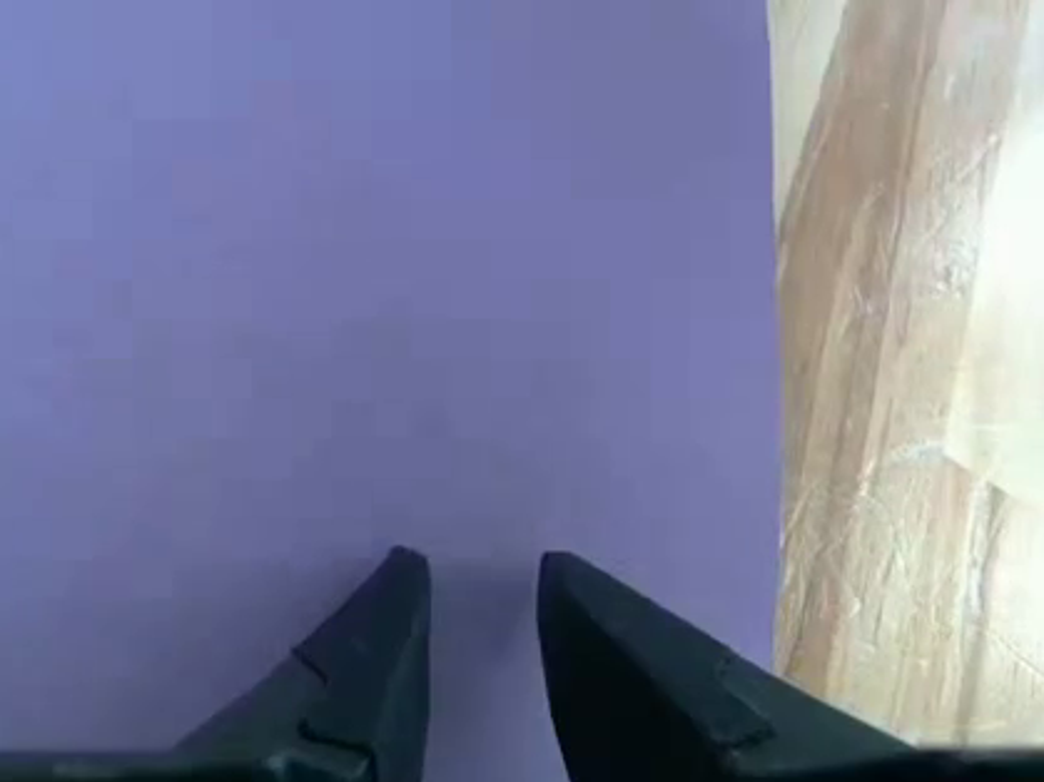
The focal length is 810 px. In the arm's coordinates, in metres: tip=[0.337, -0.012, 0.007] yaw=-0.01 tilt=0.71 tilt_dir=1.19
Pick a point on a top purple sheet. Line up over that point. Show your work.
Top purple sheet: at (472, 499)
Where the gripper would land: (489, 599)
Error right in the picture ≈ -0.002 m
Error up in the picture ≈ 0.014 m
Picture right, in the arm's axes = (cos(yaw), sin(yaw)) = (cos(-0.01), sin(-0.01)) = (1.000, -0.010)
Picture up, in the arm's axes = (-sin(yaw), cos(yaw)) = (0.010, 1.000)
Move = error right * picture right + error up * picture up = -0.002 * (1.000, -0.010) + 0.014 * (0.010, 1.000) = (-0.002, 0.014) m
Goal = tip + move = (0.337, -0.012) + (-0.002, 0.014) = (0.335, 0.002) m
Length of the move = sqrt((-0.002)^2 + 0.014^2) = 0.014 m
Lined up before the move (within 0.02 m)? 0.014 < 0.02, so yes
